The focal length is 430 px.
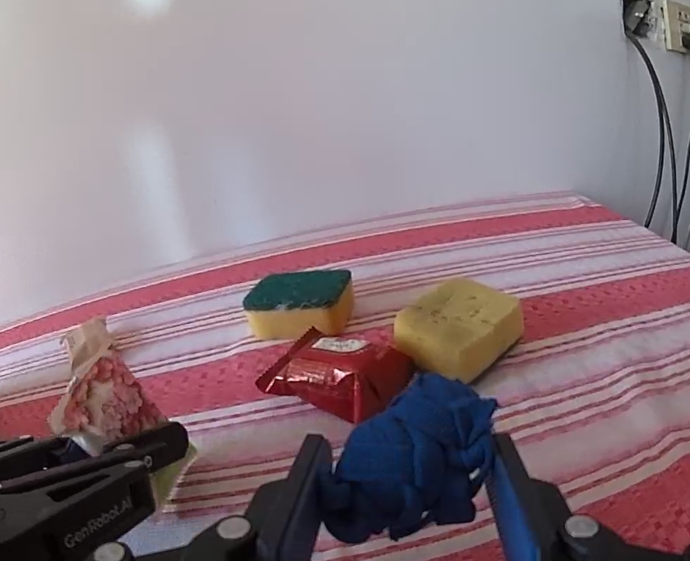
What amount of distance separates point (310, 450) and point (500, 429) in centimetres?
13.0

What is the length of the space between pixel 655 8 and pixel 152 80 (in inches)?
25.57

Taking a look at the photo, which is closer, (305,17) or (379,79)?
(305,17)

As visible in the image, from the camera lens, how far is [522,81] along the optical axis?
1.457 ft

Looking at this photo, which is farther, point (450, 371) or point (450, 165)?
point (450, 165)

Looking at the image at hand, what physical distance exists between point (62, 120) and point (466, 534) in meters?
0.511

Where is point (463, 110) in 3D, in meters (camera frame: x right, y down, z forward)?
(0.127, -0.196, 0.452)

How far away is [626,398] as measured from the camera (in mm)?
189

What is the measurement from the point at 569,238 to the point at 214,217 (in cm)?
36.9

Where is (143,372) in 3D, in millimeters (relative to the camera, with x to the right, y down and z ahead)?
(-148, 62, 286)

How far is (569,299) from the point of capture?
11.12 inches

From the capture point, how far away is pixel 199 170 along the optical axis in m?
0.437

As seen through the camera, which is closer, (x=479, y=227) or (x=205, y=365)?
(x=205, y=365)

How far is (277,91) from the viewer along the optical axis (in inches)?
16.34

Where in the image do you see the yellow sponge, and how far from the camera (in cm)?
(458,327), 22.2 cm

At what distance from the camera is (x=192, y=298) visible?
38.0 cm

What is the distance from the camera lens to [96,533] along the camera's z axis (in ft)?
0.327

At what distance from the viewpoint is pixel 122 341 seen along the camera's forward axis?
1.089 feet
